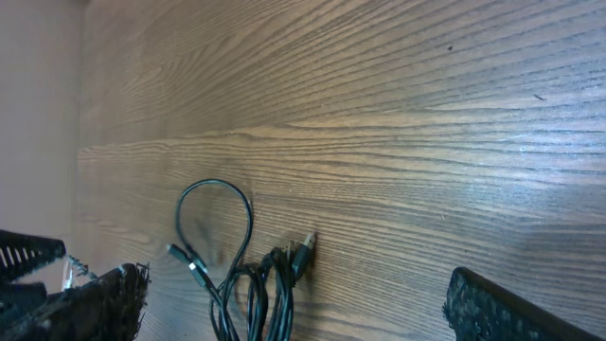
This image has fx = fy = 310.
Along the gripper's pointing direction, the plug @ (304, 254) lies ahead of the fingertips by 15.0 centimeters.
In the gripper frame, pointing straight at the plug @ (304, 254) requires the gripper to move down.
